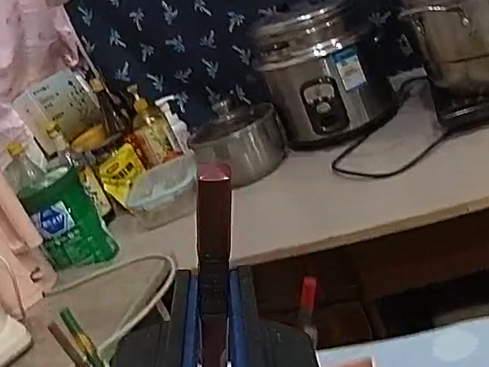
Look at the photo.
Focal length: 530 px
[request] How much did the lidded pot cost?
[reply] The photo can't tell how much the pot cost.
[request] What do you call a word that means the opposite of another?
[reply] An antonym
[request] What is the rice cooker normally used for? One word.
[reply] Cooking
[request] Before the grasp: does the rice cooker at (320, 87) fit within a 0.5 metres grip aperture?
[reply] yes
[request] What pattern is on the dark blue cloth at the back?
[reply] It has a repeating pattern of small, light plant-like shapes.
